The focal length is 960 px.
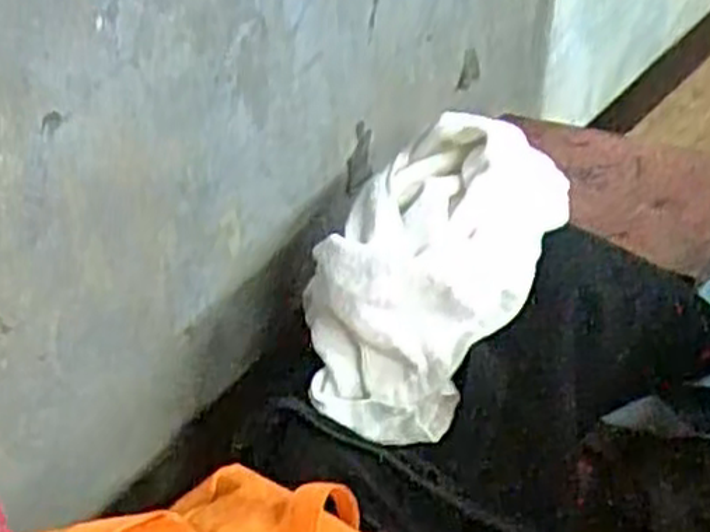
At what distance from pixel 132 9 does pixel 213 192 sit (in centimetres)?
17.6

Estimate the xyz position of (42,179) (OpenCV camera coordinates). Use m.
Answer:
(-0.185, -0.051, 0.568)

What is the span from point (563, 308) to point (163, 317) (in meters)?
0.293

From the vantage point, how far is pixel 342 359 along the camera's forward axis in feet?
2.241

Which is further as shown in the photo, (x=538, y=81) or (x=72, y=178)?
(x=538, y=81)

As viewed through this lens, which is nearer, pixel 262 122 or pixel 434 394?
pixel 434 394

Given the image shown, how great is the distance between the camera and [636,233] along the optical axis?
795 millimetres

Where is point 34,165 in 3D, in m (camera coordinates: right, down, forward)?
(-0.186, -0.058, 0.557)

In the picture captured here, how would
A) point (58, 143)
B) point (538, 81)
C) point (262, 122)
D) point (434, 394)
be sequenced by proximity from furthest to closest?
point (538, 81)
point (262, 122)
point (434, 394)
point (58, 143)

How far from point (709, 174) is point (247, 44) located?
0.432m

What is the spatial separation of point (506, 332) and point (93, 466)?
309 mm

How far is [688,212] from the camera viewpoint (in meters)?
0.790

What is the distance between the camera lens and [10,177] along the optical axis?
0.546 metres

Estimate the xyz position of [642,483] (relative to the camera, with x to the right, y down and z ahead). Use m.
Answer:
(0.192, 0.146, 0.647)

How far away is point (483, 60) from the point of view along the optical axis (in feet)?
2.910

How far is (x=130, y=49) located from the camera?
573mm

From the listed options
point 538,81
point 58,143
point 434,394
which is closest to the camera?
point 58,143

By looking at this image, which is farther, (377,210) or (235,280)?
(235,280)

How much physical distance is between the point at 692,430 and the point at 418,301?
0.213 m

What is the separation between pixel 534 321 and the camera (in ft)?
2.154

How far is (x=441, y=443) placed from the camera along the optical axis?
0.640 meters

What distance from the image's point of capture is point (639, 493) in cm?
64.4
